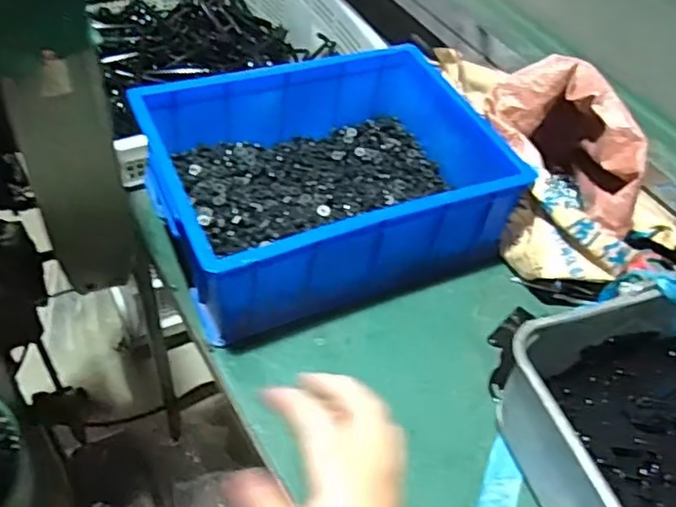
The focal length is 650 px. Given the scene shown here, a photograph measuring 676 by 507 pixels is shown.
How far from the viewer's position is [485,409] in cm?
69.3

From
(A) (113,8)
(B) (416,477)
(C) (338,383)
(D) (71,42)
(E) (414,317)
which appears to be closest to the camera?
(C) (338,383)

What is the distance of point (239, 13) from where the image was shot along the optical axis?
169.9 centimetres

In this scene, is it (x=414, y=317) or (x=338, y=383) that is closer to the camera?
(x=338, y=383)

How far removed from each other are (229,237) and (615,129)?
0.47 meters

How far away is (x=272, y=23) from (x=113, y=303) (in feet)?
2.62

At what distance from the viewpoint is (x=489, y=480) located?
0.64m

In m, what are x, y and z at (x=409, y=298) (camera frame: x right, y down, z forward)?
(0.088, 0.055, 0.802)

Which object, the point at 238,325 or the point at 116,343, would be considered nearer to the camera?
the point at 238,325

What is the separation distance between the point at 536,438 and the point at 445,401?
0.378ft

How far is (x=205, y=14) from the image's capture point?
1627 mm

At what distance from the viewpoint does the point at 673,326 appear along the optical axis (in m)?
0.71

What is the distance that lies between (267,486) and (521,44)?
2.675ft

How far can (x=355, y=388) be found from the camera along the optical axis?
383 millimetres

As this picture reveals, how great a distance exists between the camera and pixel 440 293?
0.81 metres

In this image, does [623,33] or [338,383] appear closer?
[338,383]

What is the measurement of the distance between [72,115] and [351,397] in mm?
334

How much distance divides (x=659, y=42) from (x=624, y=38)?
0.222 ft

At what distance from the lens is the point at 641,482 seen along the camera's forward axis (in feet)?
2.05

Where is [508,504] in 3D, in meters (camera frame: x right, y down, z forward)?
(0.166, 0.244, 0.628)

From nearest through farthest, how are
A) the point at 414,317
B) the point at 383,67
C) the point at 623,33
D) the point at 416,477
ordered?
the point at 416,477
the point at 414,317
the point at 383,67
the point at 623,33

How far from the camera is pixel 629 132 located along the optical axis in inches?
29.91

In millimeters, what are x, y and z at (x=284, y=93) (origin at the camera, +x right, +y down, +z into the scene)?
(-69, -208, 840)
